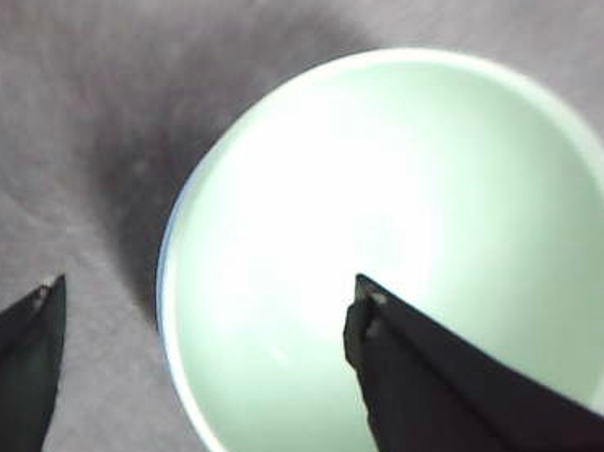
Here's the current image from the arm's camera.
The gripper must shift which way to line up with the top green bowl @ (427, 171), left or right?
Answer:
Going by the photo, right.
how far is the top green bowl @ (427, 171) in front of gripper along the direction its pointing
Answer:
138 mm from the fingertips.
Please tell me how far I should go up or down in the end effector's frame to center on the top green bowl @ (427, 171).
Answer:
The gripper should go 30 mm down.
